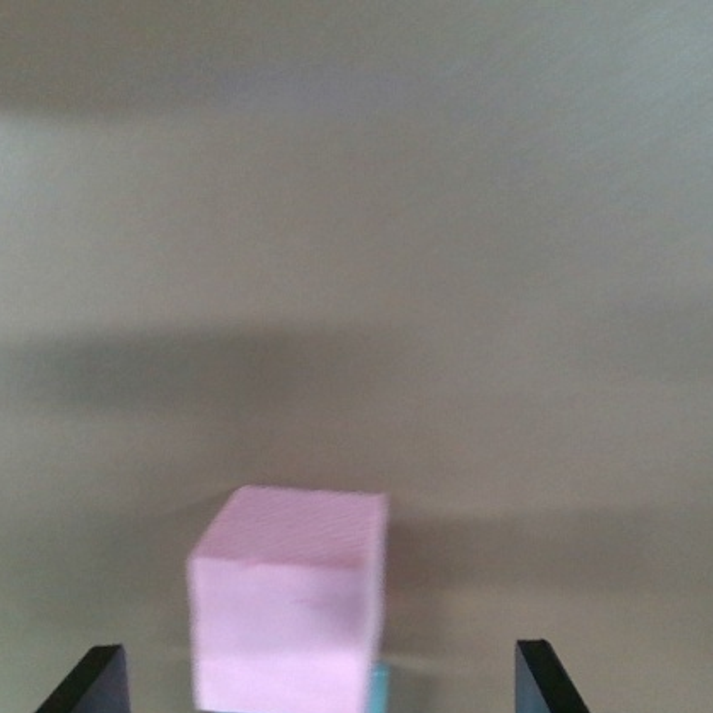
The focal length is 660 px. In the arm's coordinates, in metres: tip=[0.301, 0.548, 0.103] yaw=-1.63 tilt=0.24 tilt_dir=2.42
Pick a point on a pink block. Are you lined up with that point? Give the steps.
Pink block: pixel (286, 565)
Where the gripper would land: (356, 548)
Gap right in the image ~ -0.020 m
Gap up in the image ~ -0.002 m
Image right, in the arm's axes = (cos(yaw), sin(yaw)) = (cos(-1.63), sin(-1.63)) = (-0.059, -0.998)
Image up, in the arm's axes = (-sin(yaw), cos(yaw)) = (0.998, -0.059)
Move = gap right * image right + gap up * image up = -0.020 * (-0.059, -0.998) + (-0.002) * (0.998, -0.059) = (-0.001, 0.020) m
New position = tip + move = (0.301, 0.548) + (-0.001, 0.020) = (0.300, 0.568) m
Distance to move = sqrt((-0.001)**2 + 0.020**2) = 0.02002 m
Lined up (within 0.02 m)? 0.02002 >= 0.02, so no
